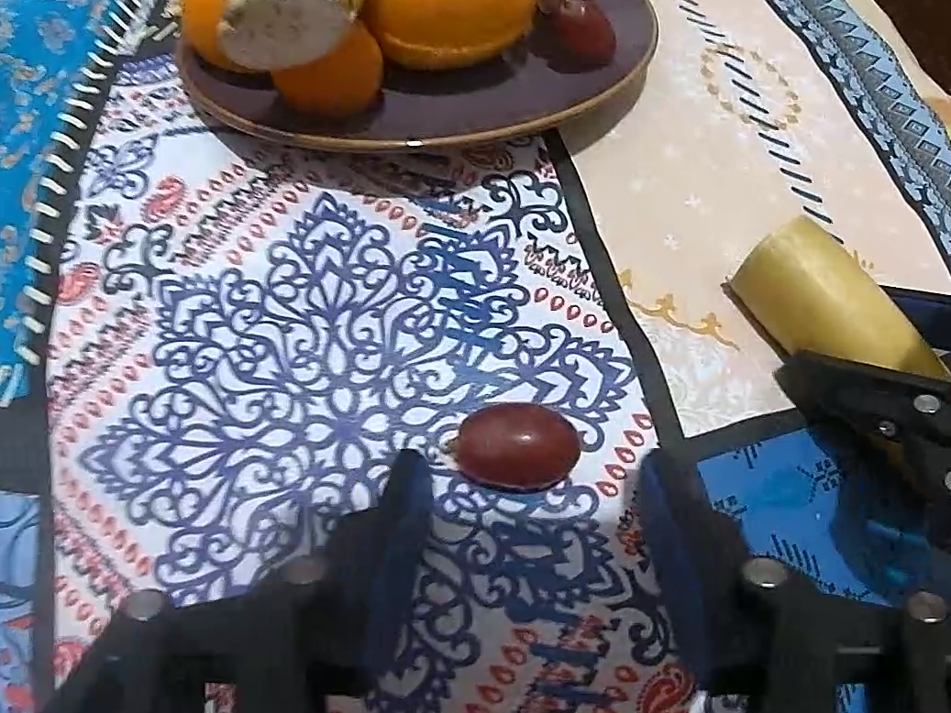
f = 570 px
Please, the length of the grape at (519, 433)?

Approximately 0.030 m.

How wide does the hand have to open to take the grape at (519, 433)?

Approximately 0.020 m.

How far back from the lens is the plate at (611, 70)?

Approximately 0.186 m.

please estimate depth for the grape at (519, 433)

Approximately 0.123 m.

